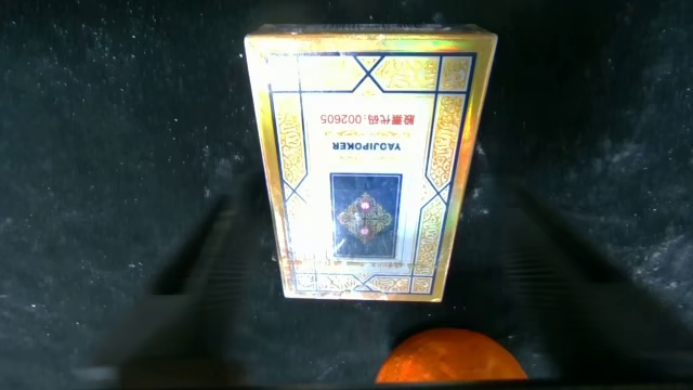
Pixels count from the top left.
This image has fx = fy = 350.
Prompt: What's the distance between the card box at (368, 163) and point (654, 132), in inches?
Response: Approximately 3.5 inches.

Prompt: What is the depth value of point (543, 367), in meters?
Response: About 0.185 meters.

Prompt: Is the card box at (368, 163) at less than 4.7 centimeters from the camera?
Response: no

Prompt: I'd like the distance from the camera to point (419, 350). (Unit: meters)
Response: About 0.146 meters.

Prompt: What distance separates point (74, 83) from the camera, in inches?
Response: It's 4.3 inches away.

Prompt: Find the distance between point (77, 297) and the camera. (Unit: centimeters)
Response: Around 16.9 centimeters.

